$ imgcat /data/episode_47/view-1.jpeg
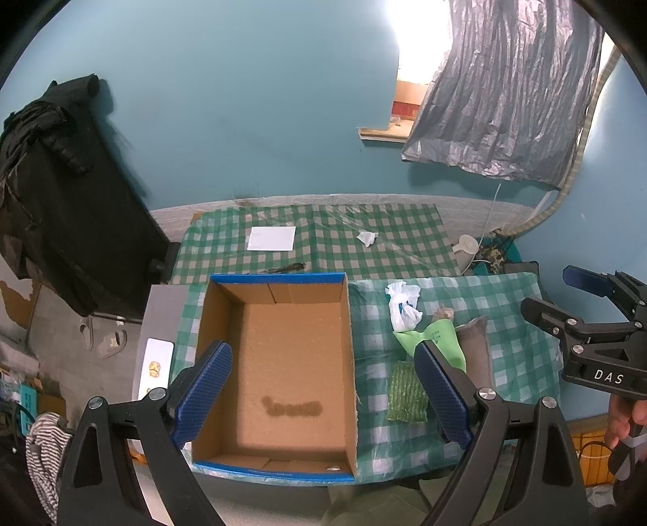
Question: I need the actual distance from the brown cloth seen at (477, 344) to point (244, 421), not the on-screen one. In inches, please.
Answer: 17.1

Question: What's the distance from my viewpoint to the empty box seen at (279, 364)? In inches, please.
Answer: 16.4

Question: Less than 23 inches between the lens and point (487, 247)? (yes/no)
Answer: no

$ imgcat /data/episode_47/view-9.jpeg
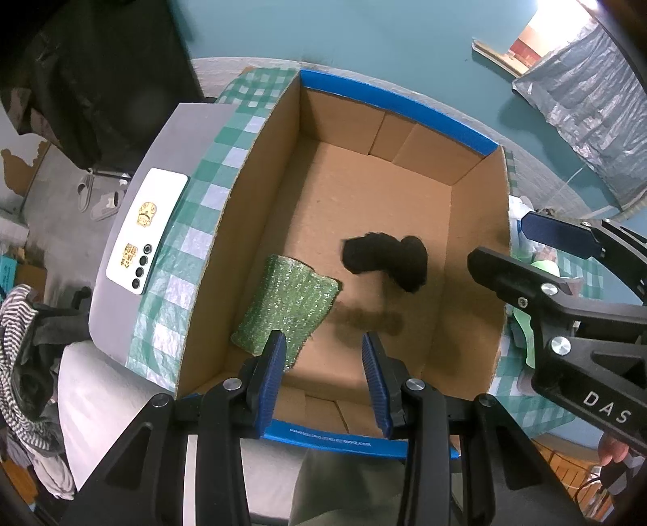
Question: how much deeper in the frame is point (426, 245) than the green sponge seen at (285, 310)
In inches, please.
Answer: 1.6

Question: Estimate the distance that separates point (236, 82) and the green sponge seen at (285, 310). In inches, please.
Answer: 34.9

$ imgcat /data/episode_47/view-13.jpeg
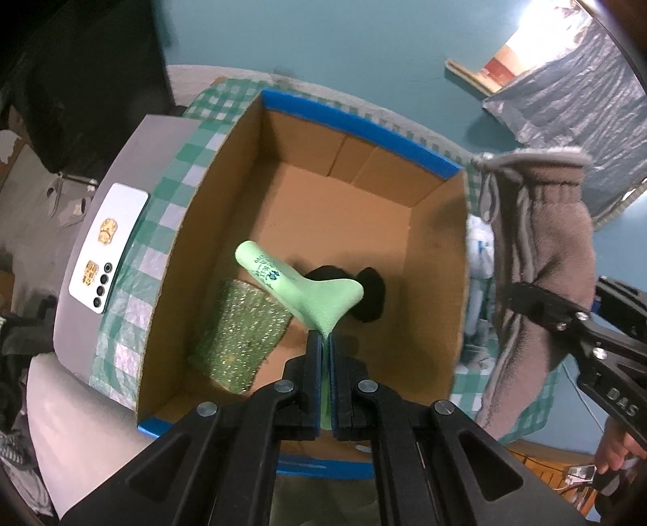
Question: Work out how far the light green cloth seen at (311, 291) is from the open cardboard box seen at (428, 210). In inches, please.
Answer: 8.3

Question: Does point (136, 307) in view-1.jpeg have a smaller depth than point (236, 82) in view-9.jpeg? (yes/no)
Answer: no

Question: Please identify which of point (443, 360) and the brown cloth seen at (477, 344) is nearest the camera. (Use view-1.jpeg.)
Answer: point (443, 360)

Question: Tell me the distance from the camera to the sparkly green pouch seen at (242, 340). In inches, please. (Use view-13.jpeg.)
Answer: 9.0

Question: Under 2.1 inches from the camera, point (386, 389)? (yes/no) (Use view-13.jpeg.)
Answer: no

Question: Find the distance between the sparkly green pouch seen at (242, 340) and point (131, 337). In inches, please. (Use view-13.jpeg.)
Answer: 5.4

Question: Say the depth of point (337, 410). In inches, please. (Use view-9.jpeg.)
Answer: 8.3

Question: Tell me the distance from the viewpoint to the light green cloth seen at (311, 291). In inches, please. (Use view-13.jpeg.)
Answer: 5.5

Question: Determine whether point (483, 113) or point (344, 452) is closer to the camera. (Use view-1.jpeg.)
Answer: point (344, 452)

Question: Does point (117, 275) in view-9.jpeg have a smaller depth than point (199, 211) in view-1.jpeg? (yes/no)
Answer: yes

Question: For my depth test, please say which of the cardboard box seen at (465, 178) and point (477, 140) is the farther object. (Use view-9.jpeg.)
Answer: cardboard box seen at (465, 178)

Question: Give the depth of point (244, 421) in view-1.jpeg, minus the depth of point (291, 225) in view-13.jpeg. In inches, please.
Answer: 3.1

